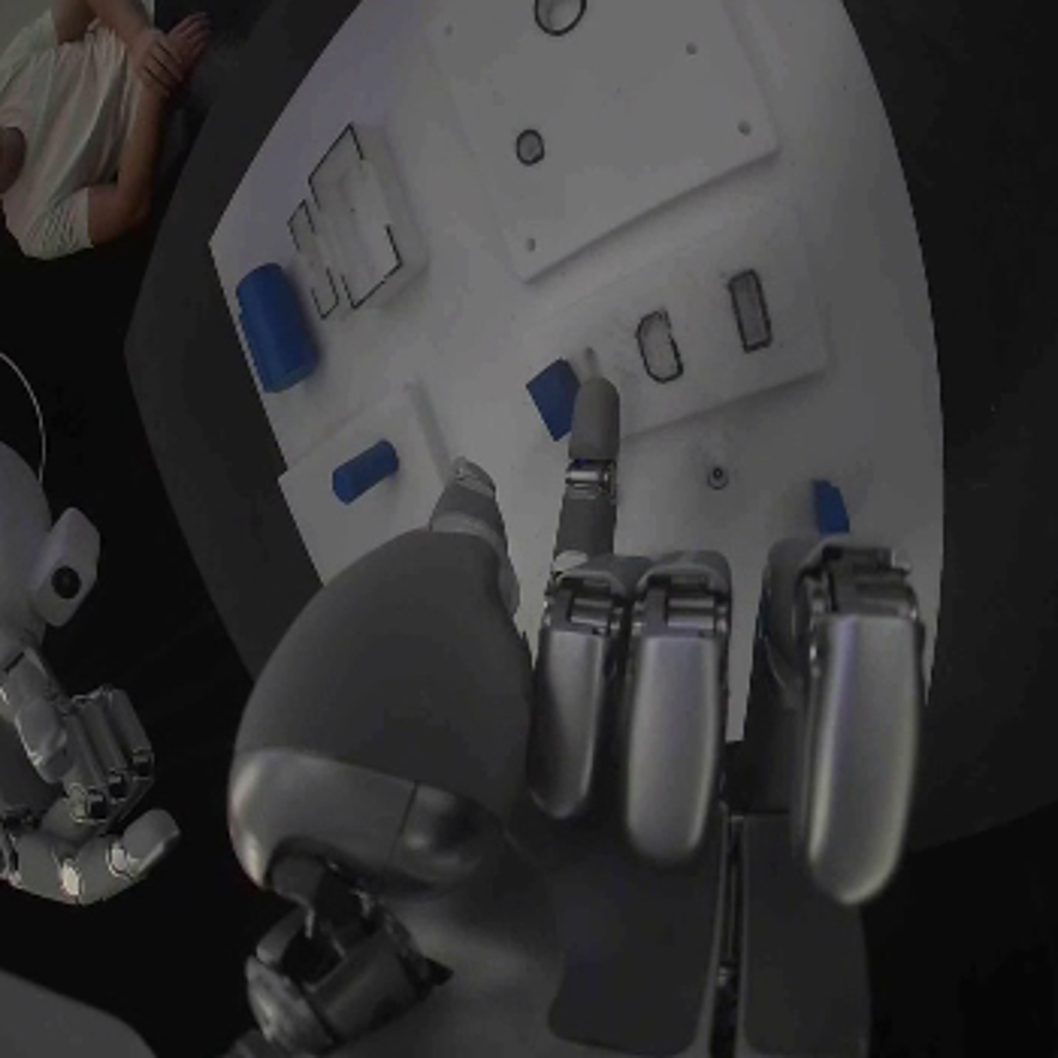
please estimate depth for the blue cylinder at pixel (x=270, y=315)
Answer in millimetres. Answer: 204 mm
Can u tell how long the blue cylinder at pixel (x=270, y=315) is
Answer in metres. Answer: 0.061 m
